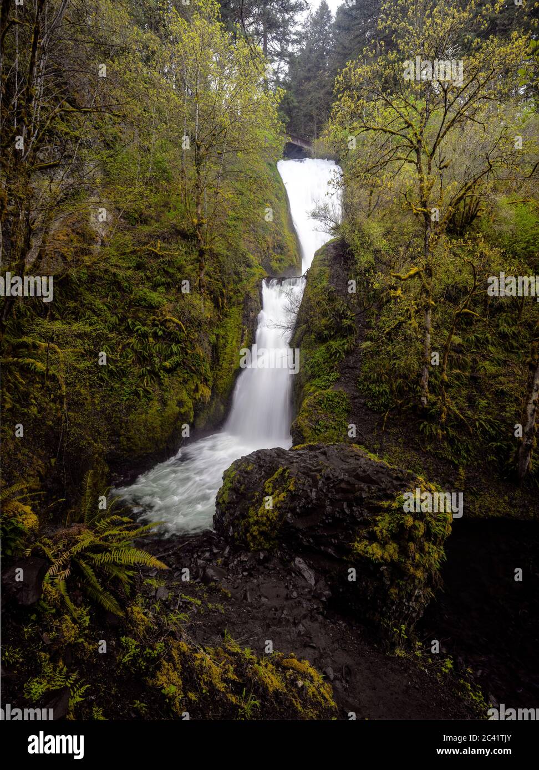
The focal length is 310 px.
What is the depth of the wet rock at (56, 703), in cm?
203.9
